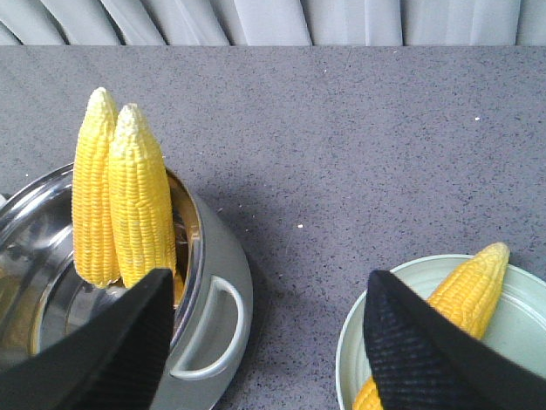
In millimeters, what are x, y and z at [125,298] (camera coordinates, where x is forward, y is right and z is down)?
(97, -33, 21)

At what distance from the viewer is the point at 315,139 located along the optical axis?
526 mm

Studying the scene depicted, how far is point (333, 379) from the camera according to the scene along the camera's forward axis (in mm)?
383

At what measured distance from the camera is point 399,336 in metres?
0.09

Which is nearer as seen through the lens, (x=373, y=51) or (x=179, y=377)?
(x=179, y=377)

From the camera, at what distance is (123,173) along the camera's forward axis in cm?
31.2

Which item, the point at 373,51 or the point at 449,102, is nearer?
the point at 449,102

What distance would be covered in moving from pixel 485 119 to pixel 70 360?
49.7 centimetres

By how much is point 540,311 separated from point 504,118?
22.2 cm

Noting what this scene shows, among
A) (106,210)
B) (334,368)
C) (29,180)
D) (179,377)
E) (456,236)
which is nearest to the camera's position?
(179,377)

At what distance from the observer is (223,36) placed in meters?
0.64

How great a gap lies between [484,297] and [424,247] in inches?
3.75

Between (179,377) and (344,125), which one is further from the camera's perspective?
(344,125)

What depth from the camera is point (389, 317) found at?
0.10m

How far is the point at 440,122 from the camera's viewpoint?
0.49m

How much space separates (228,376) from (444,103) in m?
0.38

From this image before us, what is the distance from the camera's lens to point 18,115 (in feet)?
2.36

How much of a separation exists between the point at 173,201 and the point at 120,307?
0.881ft

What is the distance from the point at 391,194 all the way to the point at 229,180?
19.1cm

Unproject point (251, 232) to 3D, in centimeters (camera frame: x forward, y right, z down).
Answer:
(48.0, -2.4, 3.1)

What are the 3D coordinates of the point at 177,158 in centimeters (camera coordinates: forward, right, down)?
(56.9, -12.6, -6.2)

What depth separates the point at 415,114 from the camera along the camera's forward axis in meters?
0.51

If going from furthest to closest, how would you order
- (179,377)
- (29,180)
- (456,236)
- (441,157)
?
(29,180) > (441,157) > (456,236) > (179,377)
